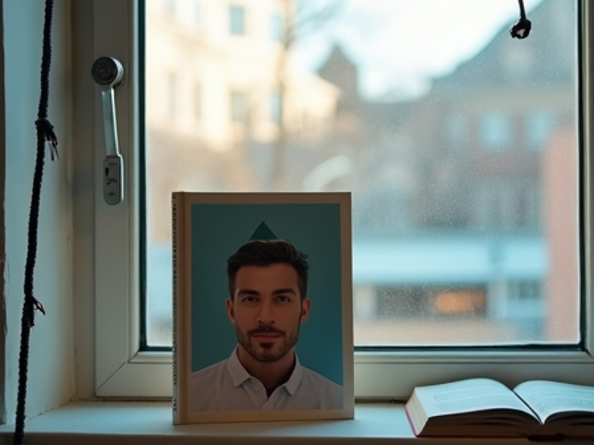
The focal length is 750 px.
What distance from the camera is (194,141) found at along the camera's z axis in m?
1.04

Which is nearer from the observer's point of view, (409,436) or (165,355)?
(409,436)

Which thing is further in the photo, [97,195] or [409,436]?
[97,195]

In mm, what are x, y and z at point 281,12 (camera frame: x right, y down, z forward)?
(-20, -286, 1031)

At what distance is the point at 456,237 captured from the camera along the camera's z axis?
1007 millimetres

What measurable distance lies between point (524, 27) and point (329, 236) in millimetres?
347

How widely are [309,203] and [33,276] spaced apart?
0.34m

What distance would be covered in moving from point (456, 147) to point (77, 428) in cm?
60

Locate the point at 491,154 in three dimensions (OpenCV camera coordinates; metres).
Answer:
(0.26, -0.09, 1.00)

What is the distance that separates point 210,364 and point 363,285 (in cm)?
24

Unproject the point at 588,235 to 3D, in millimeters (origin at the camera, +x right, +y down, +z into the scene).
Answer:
(388, 17, 976)

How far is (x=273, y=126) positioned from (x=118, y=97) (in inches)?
8.3

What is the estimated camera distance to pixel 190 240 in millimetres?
917

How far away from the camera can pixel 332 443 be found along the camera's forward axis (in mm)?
822

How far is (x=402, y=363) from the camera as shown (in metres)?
0.99

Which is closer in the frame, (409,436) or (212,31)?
(409,436)

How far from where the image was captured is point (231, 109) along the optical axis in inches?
40.7

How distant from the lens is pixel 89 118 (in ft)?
3.41

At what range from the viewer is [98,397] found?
1030 millimetres

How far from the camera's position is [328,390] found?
907mm

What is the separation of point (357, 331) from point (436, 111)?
319 millimetres
